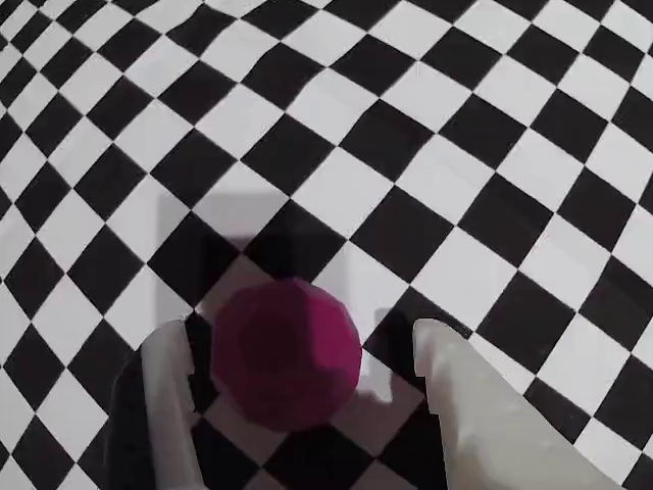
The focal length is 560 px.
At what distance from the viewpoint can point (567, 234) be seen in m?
0.146

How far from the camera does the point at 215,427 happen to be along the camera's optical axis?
0.434 feet

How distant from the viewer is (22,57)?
0.595 feet

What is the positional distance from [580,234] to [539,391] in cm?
4.5

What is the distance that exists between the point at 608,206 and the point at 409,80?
0.233 ft

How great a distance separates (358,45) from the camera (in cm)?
17.1

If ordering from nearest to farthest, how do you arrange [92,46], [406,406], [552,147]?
[406,406], [552,147], [92,46]

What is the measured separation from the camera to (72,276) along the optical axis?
5.79 inches

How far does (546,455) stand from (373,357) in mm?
70

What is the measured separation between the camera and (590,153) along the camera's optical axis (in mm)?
155

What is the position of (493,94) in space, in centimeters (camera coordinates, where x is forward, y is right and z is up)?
(16.2, 3.8, 4.5)

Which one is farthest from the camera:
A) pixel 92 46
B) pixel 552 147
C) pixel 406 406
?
pixel 92 46

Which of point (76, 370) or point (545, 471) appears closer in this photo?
point (545, 471)

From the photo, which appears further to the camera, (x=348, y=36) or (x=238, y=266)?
(x=348, y=36)

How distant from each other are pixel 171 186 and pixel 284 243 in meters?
0.040

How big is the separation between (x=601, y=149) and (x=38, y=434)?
19.3 centimetres

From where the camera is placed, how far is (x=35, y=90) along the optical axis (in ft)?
0.569

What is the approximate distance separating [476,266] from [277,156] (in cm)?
6.4

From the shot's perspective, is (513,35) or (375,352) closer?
(375,352)

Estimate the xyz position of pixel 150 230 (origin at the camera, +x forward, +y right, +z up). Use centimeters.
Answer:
(15.1, -6.2, 0.3)

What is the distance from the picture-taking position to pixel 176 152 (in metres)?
0.160

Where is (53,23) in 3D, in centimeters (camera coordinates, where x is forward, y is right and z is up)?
(18.6, -13.6, 9.4)

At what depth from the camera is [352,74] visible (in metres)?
0.167
